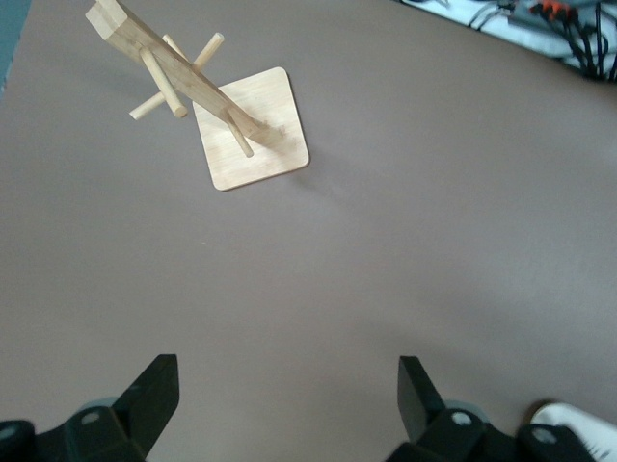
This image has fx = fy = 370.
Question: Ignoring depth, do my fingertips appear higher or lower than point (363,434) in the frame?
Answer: Higher.

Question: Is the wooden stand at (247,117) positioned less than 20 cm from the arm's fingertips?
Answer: No.

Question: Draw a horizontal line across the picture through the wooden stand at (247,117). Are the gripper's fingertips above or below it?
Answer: Below.

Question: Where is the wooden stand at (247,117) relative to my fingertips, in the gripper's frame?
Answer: 8.3 cm to the left; 19.8 cm up; 39.2 cm forward.

